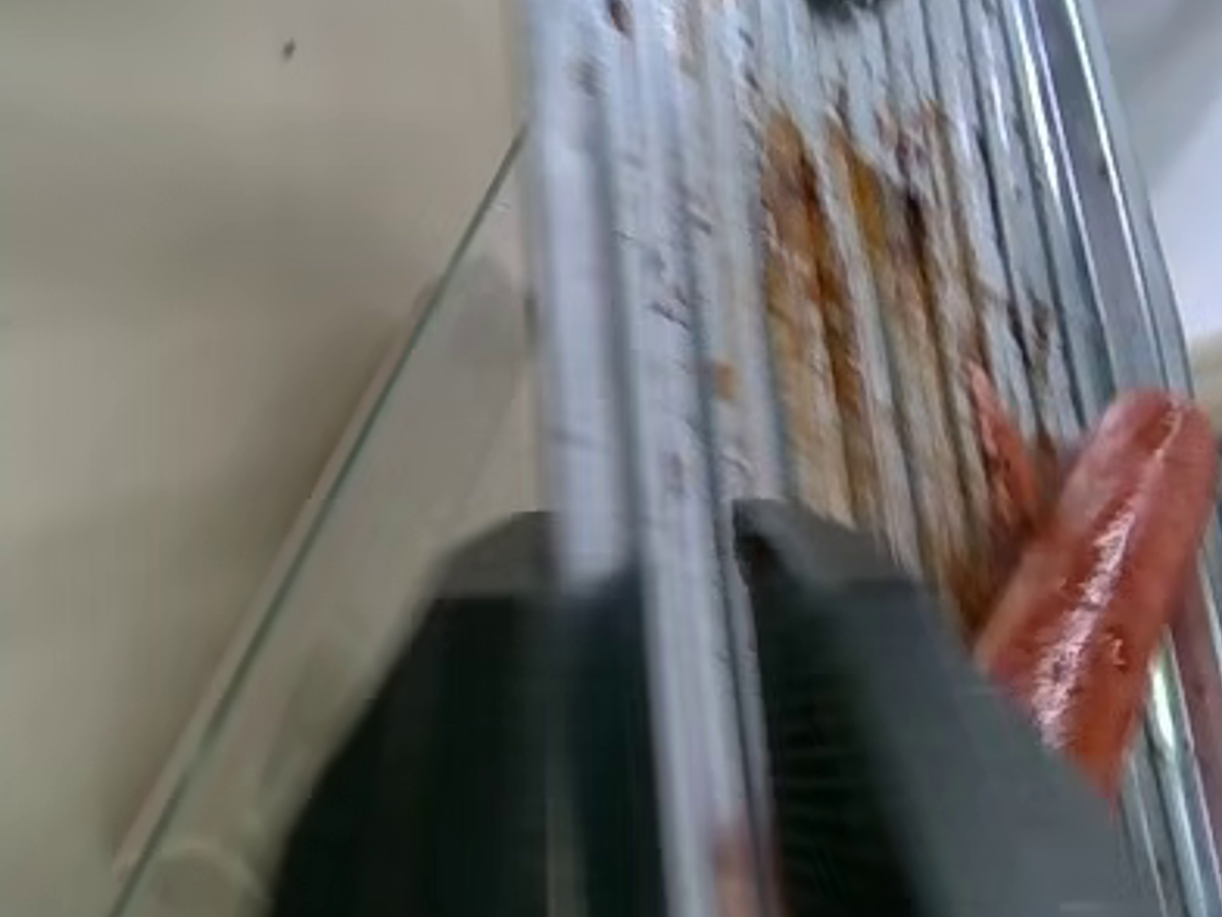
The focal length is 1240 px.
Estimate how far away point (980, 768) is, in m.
0.067
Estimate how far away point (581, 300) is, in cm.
9.7
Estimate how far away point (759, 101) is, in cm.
13.7
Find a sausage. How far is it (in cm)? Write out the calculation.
Pixel: (1098, 575)
Edge pixels: (1028, 551), (1180, 607)
Apparent size = √((1180 - 1028)² + (607 - 551)²) = 162 px
Physical size ≈ 1.9 cm
Depth = focal length × physical size / apparent size = 1240 × 1.9 / 162 = 14.5 cm
